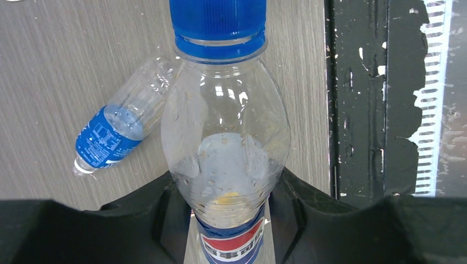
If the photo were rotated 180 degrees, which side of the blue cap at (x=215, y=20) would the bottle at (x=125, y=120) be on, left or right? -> right
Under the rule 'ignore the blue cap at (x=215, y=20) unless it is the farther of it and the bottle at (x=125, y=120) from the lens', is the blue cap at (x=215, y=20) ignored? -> yes
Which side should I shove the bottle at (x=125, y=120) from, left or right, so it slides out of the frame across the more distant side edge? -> left
